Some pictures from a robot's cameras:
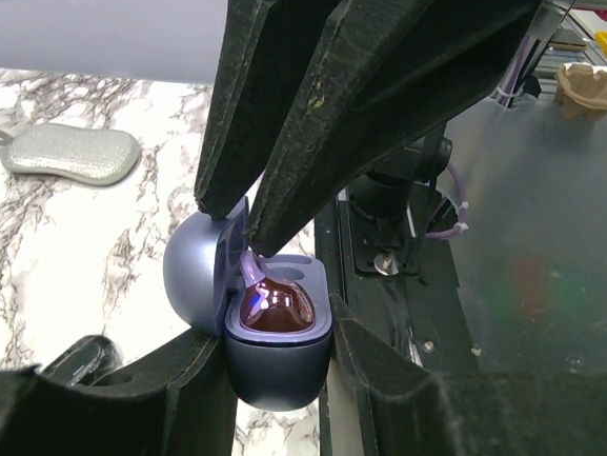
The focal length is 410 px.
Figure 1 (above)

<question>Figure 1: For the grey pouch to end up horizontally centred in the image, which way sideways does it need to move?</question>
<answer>Right.</answer>
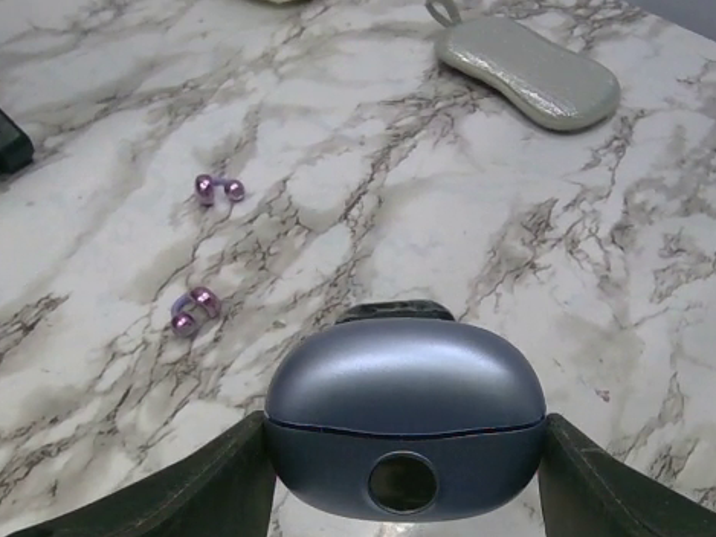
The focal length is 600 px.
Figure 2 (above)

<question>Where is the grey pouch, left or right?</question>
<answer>Right.</answer>
